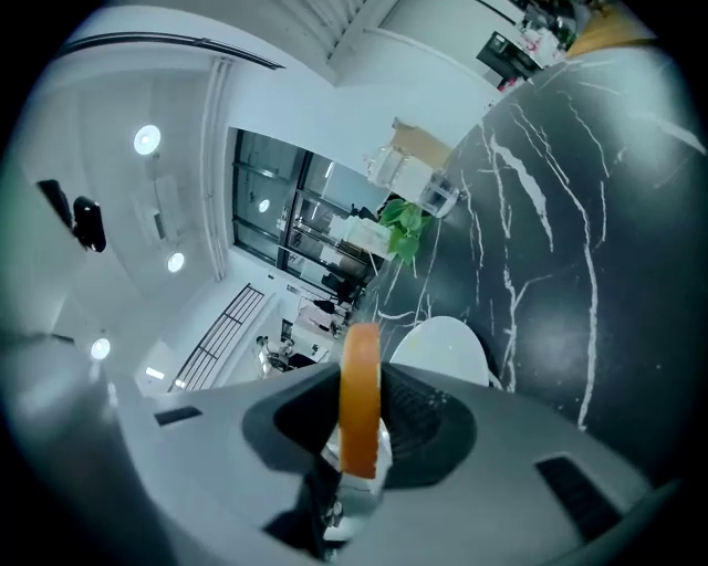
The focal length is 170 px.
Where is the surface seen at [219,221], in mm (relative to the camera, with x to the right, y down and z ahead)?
(-3992, -1717, 3865)

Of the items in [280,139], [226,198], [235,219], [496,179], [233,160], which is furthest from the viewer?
[235,219]

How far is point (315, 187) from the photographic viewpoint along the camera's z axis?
3.327 metres

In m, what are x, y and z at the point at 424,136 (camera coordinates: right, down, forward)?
(0.985, -2.172, 1.953)

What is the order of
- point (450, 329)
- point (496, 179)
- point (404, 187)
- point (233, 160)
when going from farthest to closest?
point (233, 160) > point (404, 187) > point (496, 179) > point (450, 329)

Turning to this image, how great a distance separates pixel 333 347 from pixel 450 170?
17.747 ft

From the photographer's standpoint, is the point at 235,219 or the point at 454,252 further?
the point at 235,219

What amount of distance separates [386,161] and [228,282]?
6.801m

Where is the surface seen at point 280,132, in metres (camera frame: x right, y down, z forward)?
(-1.458, -2.793, 2.349)

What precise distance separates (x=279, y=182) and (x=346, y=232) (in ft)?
13.285

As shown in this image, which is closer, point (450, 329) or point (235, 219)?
point (450, 329)

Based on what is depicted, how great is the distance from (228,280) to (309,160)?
195.50 inches

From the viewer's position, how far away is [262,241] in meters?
4.646

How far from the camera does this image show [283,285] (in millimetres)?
4984

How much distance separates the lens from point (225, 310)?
4537 millimetres

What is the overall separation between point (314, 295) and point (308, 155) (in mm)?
3628

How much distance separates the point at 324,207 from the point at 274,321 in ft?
15.168

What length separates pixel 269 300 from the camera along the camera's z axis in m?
5.259

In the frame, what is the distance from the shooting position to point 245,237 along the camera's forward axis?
468.7 centimetres

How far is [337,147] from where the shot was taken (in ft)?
7.919

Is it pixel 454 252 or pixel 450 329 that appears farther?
pixel 454 252

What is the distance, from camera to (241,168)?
3.256 meters

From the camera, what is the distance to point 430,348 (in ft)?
0.560
